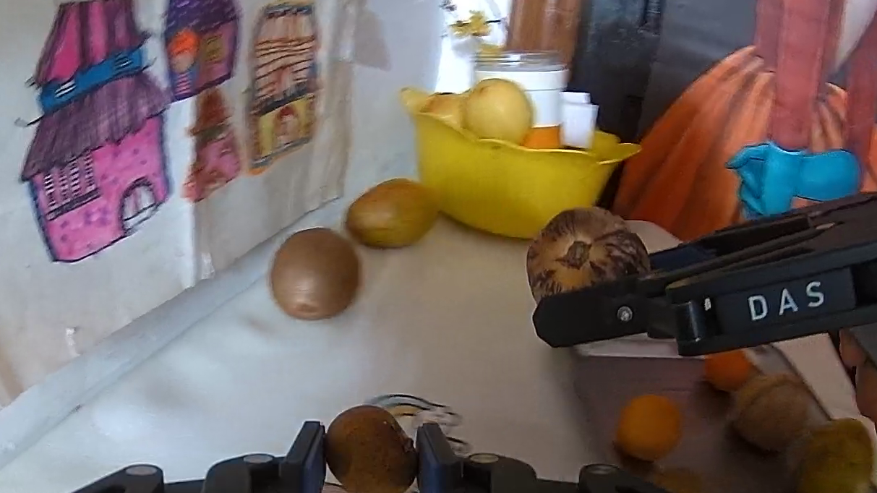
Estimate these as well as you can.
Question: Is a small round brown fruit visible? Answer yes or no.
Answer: yes

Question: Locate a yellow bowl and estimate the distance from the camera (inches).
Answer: (x=510, y=181), 16.1 inches

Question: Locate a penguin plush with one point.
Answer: not in the image

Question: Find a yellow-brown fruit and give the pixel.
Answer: (x=392, y=212)

